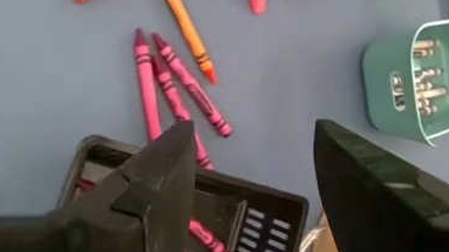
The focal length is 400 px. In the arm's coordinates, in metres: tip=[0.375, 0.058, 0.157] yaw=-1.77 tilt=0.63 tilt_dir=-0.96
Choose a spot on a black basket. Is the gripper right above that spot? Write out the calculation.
Black basket: at (253, 213)
Where the gripper would land: (120, 124)
Error right in the image ≈ 0.092 m
Error up in the image ≈ -0.064 m
Image right, in the arm's axes = (cos(yaw), sin(yaw)) = (cos(-1.77), sin(-1.77)) = (-0.198, -0.980)
Image up, in the arm's axes = (-sin(yaw), cos(yaw)) = (0.980, -0.198)
Move = error right × image right + error up × image up = 0.092 × (-0.198, -0.980) + (-0.064) × (0.980, -0.198) = (-0.081, -0.077) m
Target = tip + move = (0.375, 0.058) + (-0.081, -0.077) = (0.294, -0.019) m
Length of the move = √((-0.081)² + (-0.077)²) = 0.112 m
Lined up (within 0.02 m)? 0.112 ≥ 0.02, so no
